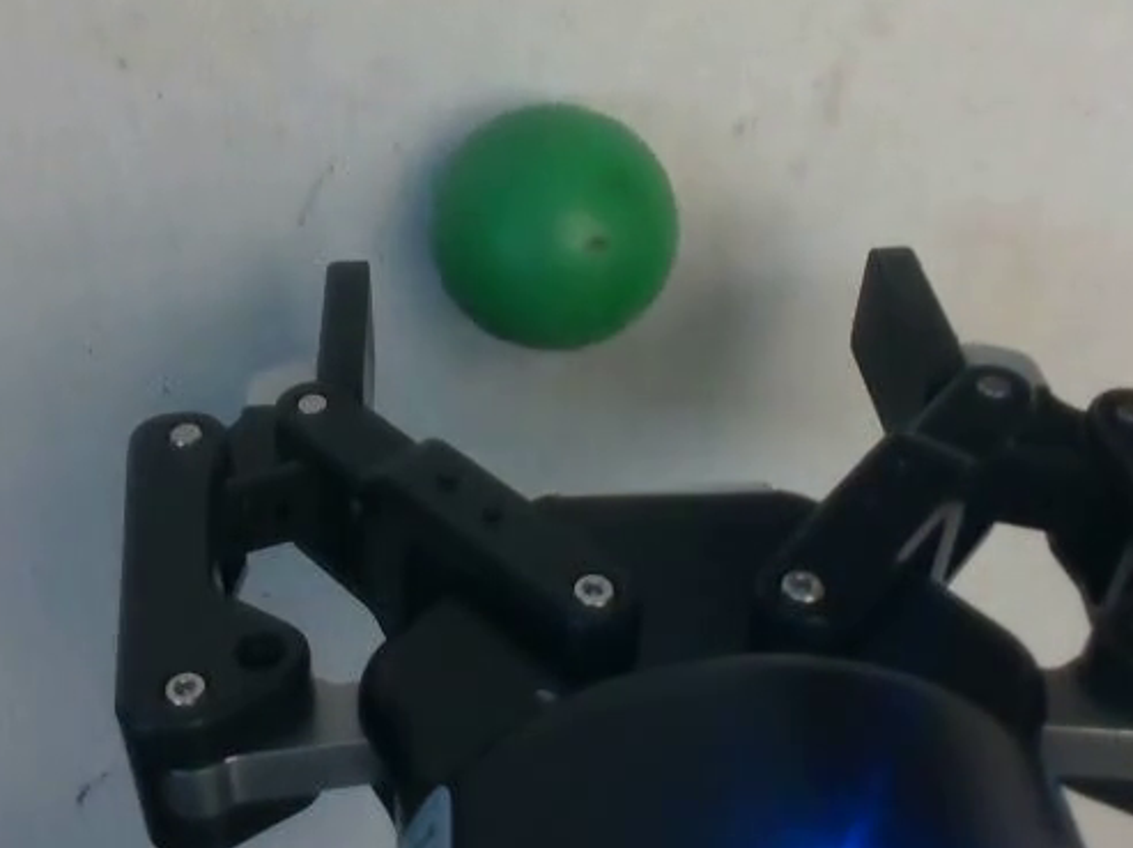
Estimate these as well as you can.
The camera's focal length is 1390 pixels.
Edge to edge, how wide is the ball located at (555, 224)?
around 4.3cm
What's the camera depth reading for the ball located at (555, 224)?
around 22.9cm
